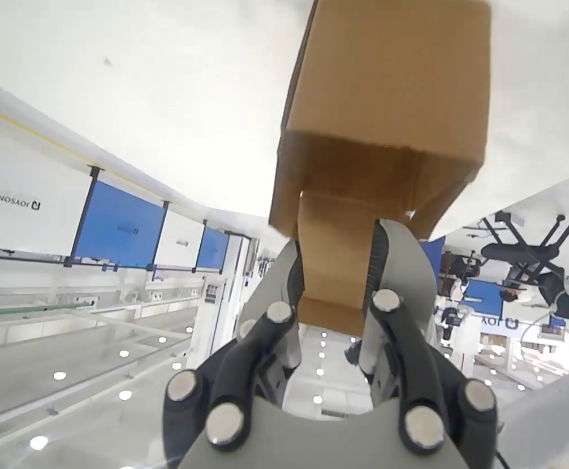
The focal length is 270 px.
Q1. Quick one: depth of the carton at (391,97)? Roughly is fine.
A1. The depth of the carton at (391,97) is 4 in.

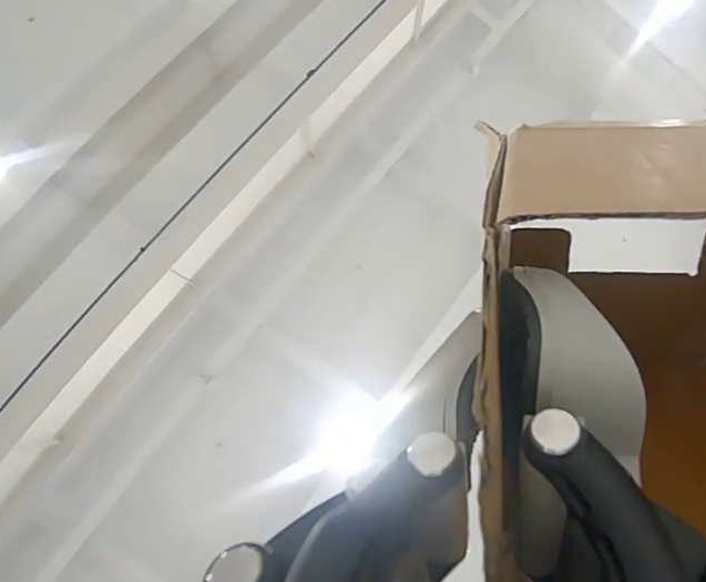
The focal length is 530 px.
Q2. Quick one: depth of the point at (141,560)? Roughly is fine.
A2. The depth of the point at (141,560) is 166 in.

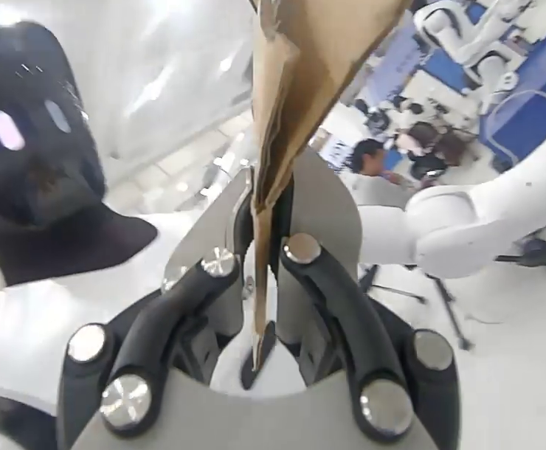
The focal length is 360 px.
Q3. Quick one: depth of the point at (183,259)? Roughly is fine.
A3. The depth of the point at (183,259) is 4 in.

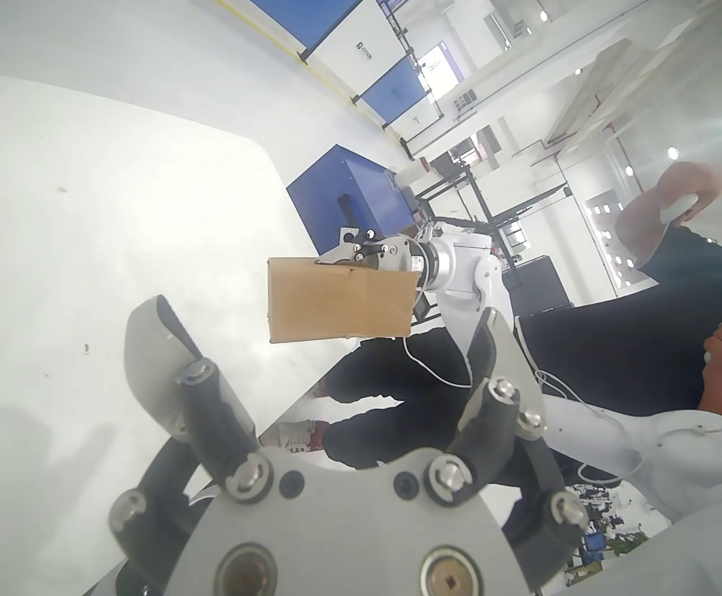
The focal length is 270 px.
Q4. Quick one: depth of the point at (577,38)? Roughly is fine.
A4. The depth of the point at (577,38) is 155 in.

